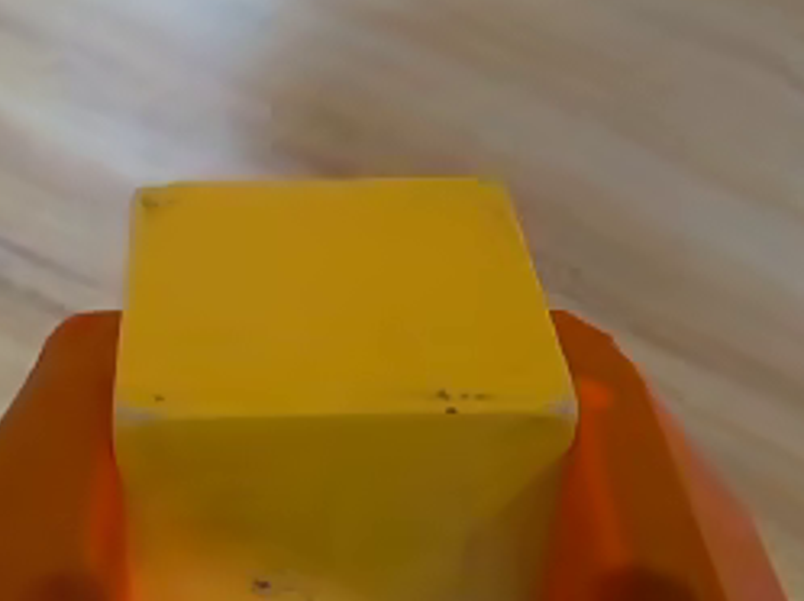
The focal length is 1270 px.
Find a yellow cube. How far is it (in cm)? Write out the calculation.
Pixel: (347, 386)
Edges: (114, 426), (572, 416)
Apparent size = sqrt((572 - 114)^2 + (426 - 416)^2) = 458 px
Physical size ≈ 4.2 cm
Depth = focal length * physical size / apparent size = 1270 * 4.2 / 458 = 11.6 cm
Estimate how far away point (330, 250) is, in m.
0.135
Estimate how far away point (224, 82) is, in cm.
19.9
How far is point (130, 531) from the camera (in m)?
0.125
